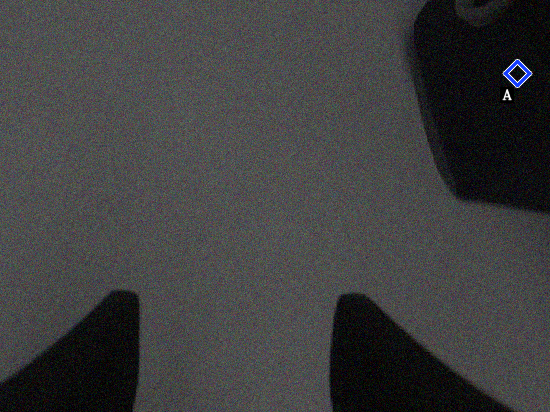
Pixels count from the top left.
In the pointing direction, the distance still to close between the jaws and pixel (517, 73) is 30.7 centimetres.
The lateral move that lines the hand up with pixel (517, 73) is 19.1 centimetres to the right.
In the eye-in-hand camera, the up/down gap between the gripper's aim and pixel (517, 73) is 0.5 centimetres up.
